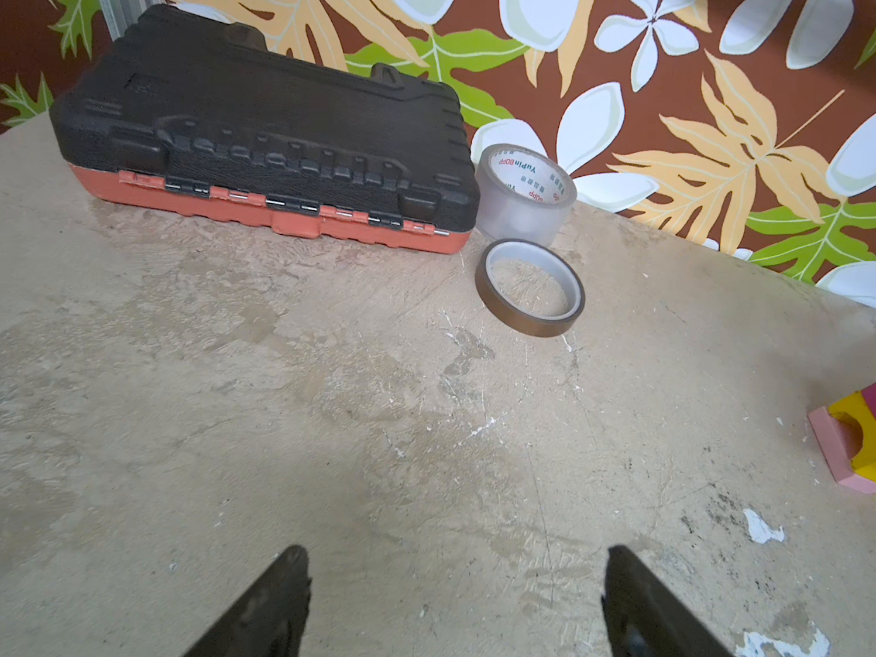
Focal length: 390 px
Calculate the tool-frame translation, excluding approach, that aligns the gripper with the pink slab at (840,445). 306mm right and 116mm down
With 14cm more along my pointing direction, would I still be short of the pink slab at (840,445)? yes
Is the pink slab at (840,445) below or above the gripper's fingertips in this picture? above
